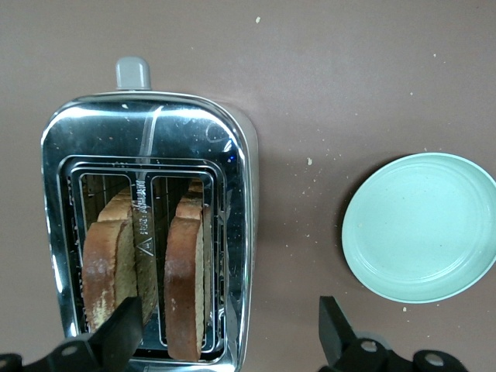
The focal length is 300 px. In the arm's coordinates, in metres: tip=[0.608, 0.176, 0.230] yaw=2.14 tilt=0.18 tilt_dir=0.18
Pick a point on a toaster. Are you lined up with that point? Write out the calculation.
Toaster: at (135, 137)
Going straight down, the gripper lands at: (241, 255)
Error right in the picture ≈ -0.068 m
Error up in the picture ≈ 0.086 m
Picture right, in the arm's axes = (cos(yaw), sin(yaw)) = (cos(2.14), sin(2.14)) = (-0.539, 0.842)
Picture up, in the arm's axes = (-sin(yaw), cos(yaw)) = (-0.842, -0.539)
Move = error right × picture right + error up × picture up = -0.068 × (-0.539, 0.842) + 0.086 × (-0.842, -0.539) = (-0.036, -0.104) m
New position = tip + move = (0.608, 0.176) + (-0.036, -0.104) = (0.572, 0.072) m
Distance to move = √((-0.036)² + (-0.104)²) = 0.110 m
Lined up (within 0.02 m)? 0.110 ≥ 0.02, so no
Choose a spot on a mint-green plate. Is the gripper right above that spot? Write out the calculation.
Mint-green plate: at (419, 225)
Going straight down, the gripper lands at: (241, 255)
Error right in the picture ≈ 0.214 m
Error up in the picture ≈ -0.044 m, ignoring height (the point only appears above the landing spot because of the viewpoint)
Picture right, in the arm's axes = (cos(yaw), sin(yaw)) = (cos(2.14), sin(2.14)) = (-0.539, 0.842)
Picture up, in the arm's axes = (-sin(yaw), cos(yaw)) = (-0.842, -0.539)
Move = error right × picture right + error up × picture up = 0.214 × (-0.539, 0.842) + (-0.044) × (-0.842, -0.539) = (-0.078, 0.204) m
New position = tip + move = (0.608, 0.176) + (-0.078, 0.204) = (0.530, 0.380) m
Distance to move = √((-0.078)² + 0.204²) = 0.218 m
Lined up (within 0.02 m)? 0.218 ≥ 0.02, so no
